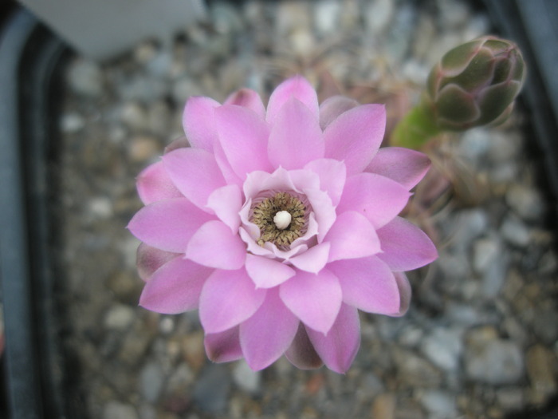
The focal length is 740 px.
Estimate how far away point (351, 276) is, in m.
0.10
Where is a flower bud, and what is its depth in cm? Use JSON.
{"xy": [475, 84], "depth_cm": 10.5}
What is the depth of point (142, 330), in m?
0.14
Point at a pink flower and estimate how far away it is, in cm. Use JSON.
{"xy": [279, 225], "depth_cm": 10.5}
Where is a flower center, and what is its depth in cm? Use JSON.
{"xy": [280, 219], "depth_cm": 10.4}
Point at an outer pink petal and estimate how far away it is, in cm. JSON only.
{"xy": [168, 223], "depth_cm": 9.6}
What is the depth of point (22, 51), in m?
0.16
